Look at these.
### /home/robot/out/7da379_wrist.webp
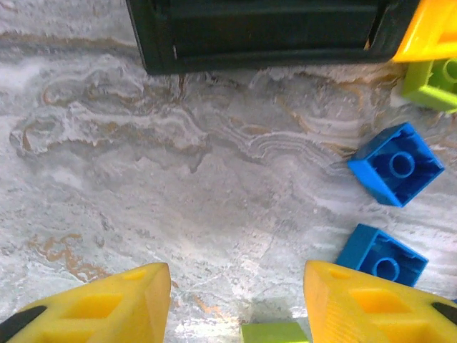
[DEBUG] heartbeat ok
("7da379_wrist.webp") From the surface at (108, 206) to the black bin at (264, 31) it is 12 cm.
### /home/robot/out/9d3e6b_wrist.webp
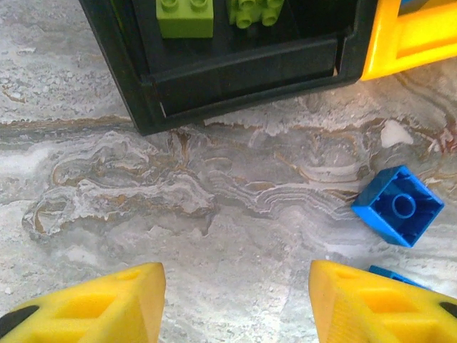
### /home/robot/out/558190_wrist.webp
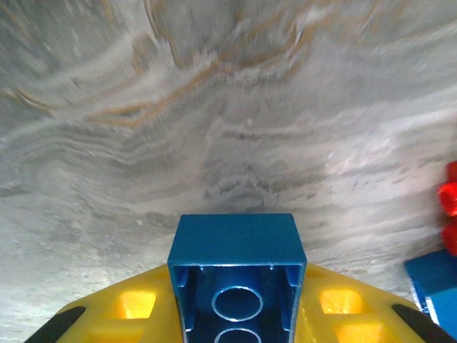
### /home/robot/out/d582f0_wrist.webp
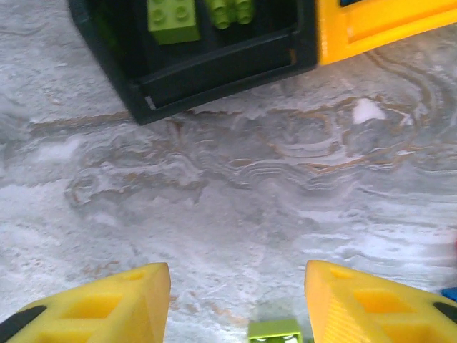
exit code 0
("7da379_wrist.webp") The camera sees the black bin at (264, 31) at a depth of 12 cm.
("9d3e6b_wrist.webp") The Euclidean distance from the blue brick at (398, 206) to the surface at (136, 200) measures 15 cm.
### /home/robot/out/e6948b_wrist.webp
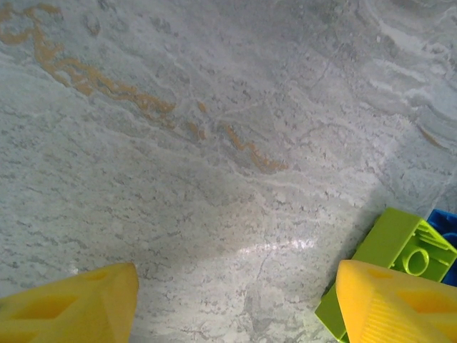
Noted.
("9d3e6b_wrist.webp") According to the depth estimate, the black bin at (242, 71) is 13 cm from the camera.
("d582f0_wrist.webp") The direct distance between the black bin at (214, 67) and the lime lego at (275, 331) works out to 16 cm.
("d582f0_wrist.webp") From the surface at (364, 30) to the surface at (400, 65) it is 5 cm.
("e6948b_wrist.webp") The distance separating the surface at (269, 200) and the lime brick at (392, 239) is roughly 6 cm.
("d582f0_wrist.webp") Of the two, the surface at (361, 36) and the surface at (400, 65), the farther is the surface at (400, 65).
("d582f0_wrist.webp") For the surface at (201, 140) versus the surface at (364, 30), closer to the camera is the surface at (364, 30).
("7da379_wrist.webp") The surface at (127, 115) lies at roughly 16 cm from the camera.
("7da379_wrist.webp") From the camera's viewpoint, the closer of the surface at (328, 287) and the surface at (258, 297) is the surface at (328, 287).
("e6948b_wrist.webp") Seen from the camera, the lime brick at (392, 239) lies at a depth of 12 cm.
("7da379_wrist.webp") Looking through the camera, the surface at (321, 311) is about 8 cm away.
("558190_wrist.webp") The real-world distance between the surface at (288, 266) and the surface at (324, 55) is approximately 6 cm.
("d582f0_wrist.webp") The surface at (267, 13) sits 20 cm from the camera.
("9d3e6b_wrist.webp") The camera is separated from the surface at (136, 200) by 16 cm.
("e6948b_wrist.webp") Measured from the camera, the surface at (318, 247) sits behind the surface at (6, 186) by 4 cm.
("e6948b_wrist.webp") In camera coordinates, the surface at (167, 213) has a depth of 11 cm.
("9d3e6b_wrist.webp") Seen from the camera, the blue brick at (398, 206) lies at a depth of 15 cm.
